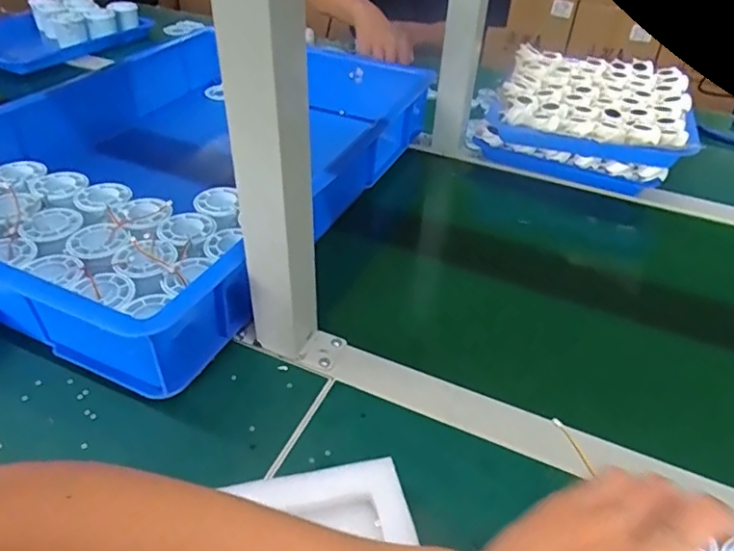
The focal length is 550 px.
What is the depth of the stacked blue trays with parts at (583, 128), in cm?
78.7
